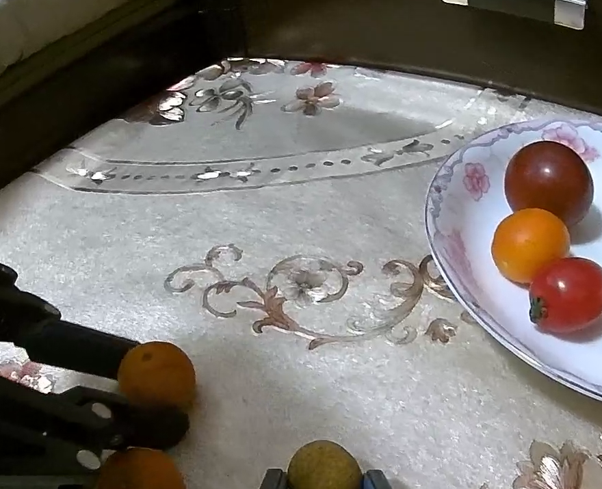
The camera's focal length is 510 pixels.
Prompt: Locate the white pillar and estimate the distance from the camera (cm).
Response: can't see any white pillar

Prompt: If you stretched a string from the spot at pixel <205, 219> straight to the spot at pixel <531, 25>, how long would it be in cm?
Response: 22.5 cm

Prompt: Locate a tan longan and estimate the distance from the camera (cm).
Response: <324, 478>, 12.0 cm

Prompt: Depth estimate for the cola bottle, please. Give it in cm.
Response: not visible

Prompt: Checking: how far is the spot at pixel <560, 334> from my camera right now in cm?
Response: 17.0 cm

